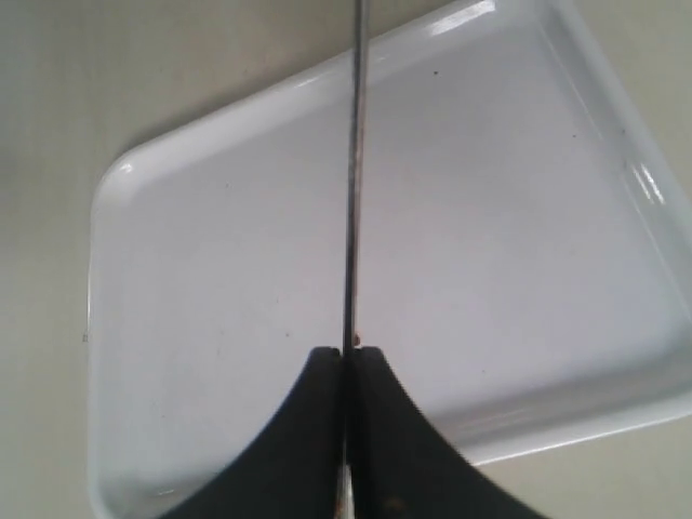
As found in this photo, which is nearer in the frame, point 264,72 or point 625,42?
point 625,42

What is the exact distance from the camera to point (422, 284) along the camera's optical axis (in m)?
0.217

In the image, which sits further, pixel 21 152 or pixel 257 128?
pixel 21 152

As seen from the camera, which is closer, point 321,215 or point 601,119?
point 601,119

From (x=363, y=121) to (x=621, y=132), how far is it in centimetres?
10.9

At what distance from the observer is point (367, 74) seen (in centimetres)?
26.4

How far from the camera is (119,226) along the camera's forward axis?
0.293m

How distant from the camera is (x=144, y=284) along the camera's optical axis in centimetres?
27.3

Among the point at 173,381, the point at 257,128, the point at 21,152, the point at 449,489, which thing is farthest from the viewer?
the point at 21,152

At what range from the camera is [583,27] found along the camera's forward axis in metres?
0.225

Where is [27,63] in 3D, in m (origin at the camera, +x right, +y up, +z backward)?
(-0.232, 0.128, -0.393)

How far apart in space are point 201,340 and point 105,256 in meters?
0.081

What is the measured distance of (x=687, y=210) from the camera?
0.608 ft

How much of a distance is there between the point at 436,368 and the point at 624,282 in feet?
0.242

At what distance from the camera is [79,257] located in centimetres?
30.0

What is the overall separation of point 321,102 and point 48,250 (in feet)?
0.598

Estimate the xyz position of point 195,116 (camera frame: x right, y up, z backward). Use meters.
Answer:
(-0.085, 0.070, -0.306)

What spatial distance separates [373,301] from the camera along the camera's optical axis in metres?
0.223

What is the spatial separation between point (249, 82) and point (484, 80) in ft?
0.431

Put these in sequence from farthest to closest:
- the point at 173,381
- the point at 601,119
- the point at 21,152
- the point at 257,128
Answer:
the point at 21,152
the point at 257,128
the point at 173,381
the point at 601,119

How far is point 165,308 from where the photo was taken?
26.2 cm

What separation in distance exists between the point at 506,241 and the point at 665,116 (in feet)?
0.253

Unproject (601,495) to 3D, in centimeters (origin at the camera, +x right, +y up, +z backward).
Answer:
(8.2, -8.2, -17.2)
